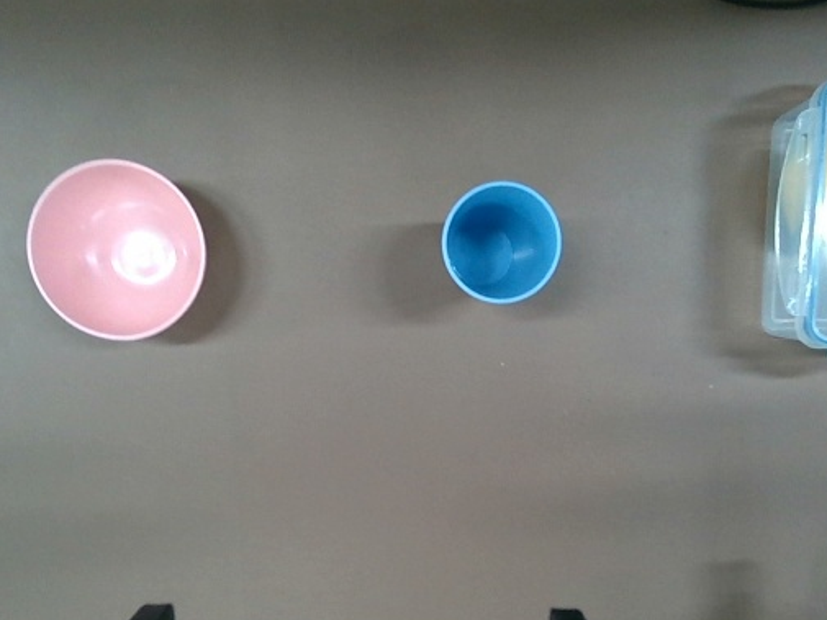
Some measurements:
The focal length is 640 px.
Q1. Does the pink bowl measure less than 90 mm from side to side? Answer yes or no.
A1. no

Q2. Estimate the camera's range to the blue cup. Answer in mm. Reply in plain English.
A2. 533 mm.

